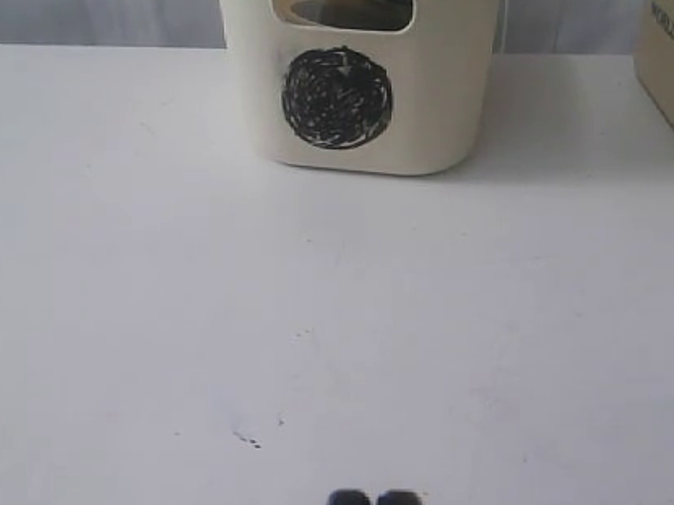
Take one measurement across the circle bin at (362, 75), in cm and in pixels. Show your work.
Actual size ≈ 14.7 cm
Edges: (239, 78), (486, 78)
Size in the image = 486 - 239 = 247 px
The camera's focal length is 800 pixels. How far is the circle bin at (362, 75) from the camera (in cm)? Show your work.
Distance = focal length × actual size / size in the image = 800 × 14.7 / 247 = 47.6 cm
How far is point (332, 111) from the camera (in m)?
0.470
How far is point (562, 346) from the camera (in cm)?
38.2
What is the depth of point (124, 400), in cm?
34.6
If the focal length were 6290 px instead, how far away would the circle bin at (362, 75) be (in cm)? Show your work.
Distance = focal length × actual size / size in the image = 6290 × 14.7 / 247 = 374.3 cm
